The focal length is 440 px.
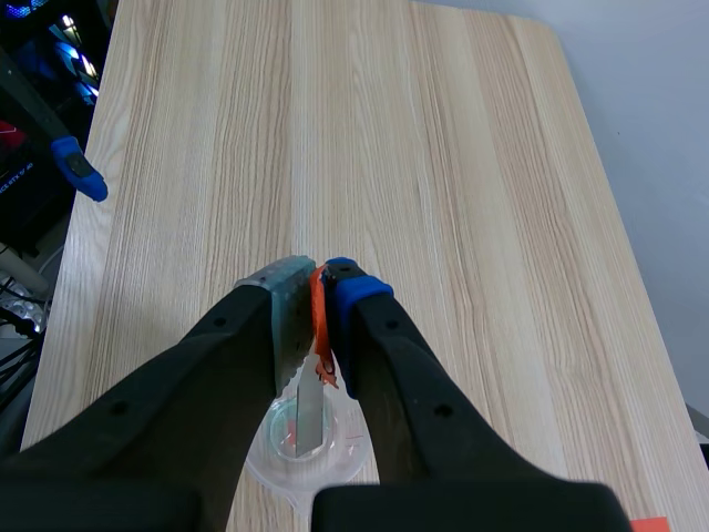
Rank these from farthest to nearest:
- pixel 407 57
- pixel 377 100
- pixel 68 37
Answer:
pixel 68 37, pixel 407 57, pixel 377 100

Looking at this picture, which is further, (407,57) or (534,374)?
(407,57)

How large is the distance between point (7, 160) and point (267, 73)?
2.687 feet

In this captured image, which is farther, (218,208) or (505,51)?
(505,51)

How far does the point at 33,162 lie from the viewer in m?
1.022

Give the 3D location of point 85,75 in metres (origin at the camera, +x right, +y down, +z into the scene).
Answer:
(-0.701, -0.479, 1.089)

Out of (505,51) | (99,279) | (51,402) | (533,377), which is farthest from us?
(505,51)

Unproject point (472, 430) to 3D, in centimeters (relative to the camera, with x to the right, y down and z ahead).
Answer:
(1.6, 2.4, 6.2)

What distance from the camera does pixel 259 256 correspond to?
16.83 inches

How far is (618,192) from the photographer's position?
2.613 feet

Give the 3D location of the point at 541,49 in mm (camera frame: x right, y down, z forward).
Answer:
(271, -323, 644)

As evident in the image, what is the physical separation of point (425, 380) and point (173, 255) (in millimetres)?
391

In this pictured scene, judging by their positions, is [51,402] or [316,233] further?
[316,233]

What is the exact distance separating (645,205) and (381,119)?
0.562 meters

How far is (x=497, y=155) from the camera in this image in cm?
53.9

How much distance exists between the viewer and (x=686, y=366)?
973 millimetres

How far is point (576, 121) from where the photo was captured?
59.6 centimetres

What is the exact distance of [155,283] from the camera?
15.69 inches

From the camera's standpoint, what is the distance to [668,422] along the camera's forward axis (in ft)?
1.414

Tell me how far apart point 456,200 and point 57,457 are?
48.0 centimetres

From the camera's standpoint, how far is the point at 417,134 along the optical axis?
1.736 ft

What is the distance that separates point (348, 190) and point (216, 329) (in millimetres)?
404

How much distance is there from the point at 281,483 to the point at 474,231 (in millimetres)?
319
